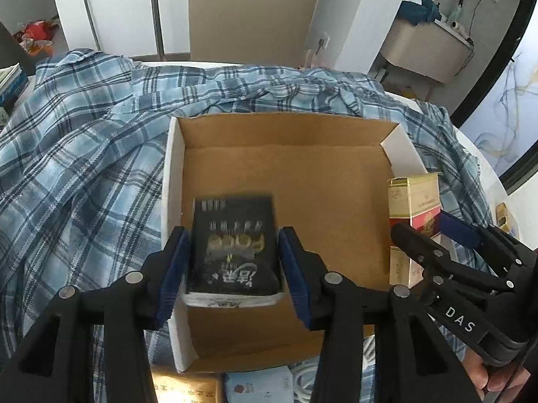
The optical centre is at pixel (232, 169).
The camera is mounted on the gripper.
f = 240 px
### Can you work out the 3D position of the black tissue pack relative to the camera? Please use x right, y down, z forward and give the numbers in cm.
[0.0, 3.4, 10.8]

